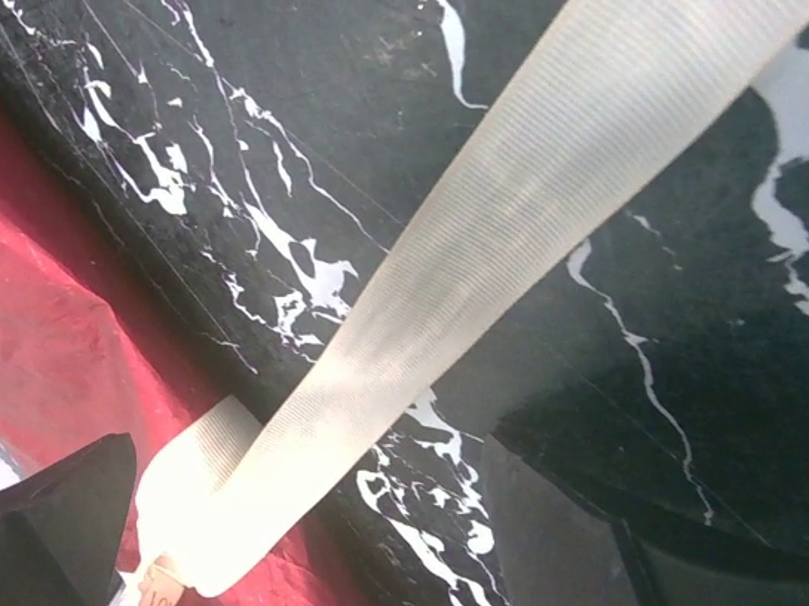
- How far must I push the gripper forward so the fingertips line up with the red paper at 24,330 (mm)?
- 60 mm
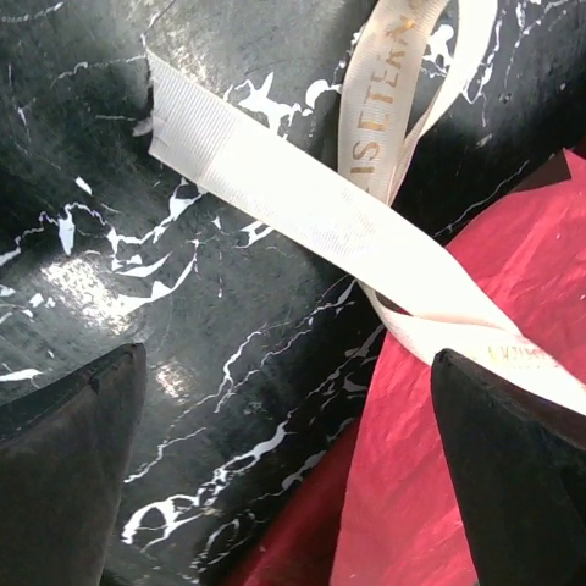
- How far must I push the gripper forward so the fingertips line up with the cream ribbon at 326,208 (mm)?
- 52 mm
